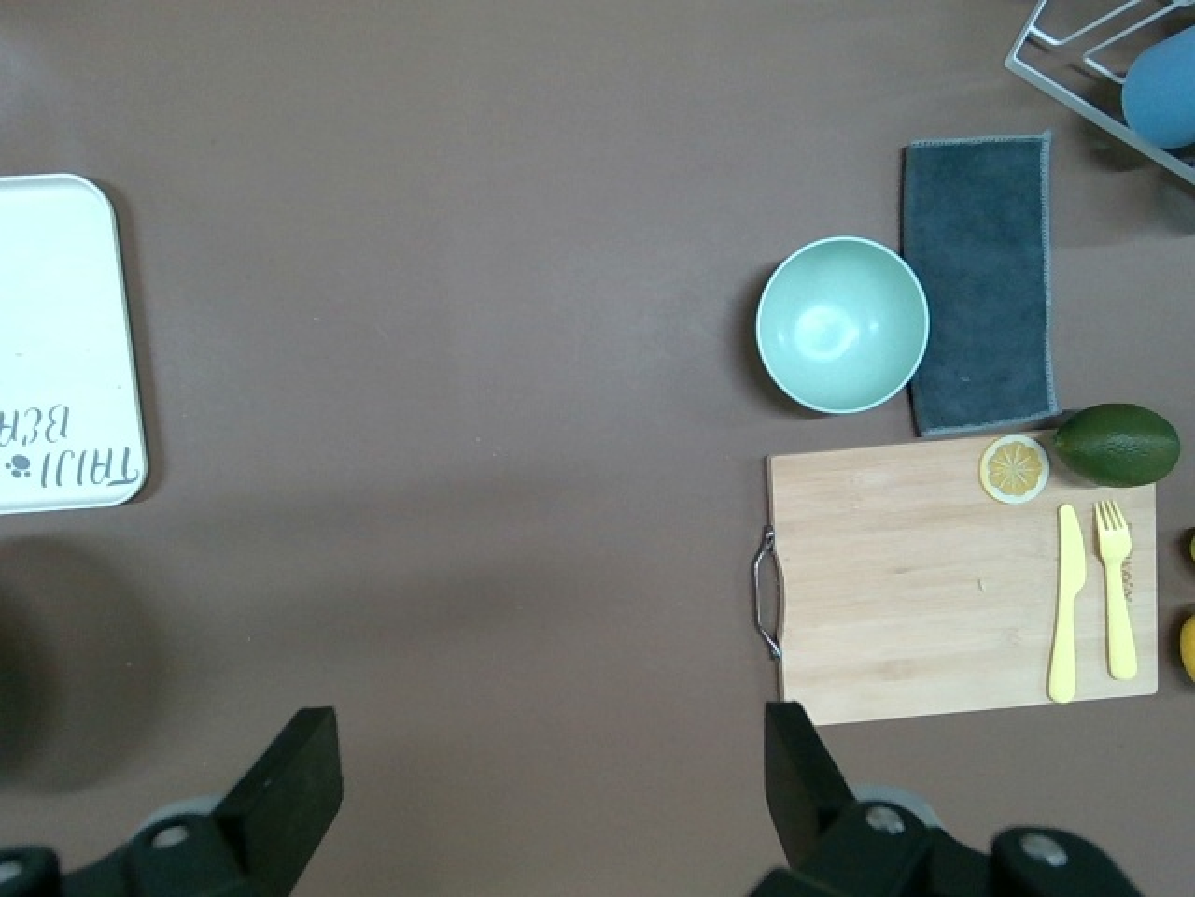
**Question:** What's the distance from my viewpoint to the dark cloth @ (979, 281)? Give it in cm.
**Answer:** ~59.5 centimeters

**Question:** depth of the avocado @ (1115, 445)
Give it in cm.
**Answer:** ~54.1 centimeters

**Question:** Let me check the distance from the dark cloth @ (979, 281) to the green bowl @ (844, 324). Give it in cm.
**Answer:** ~12.2 centimeters

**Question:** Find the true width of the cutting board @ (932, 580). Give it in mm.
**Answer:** ~323 millimeters

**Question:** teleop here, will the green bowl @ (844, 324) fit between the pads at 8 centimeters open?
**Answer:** no

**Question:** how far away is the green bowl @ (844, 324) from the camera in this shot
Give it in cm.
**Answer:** ~58.5 centimeters

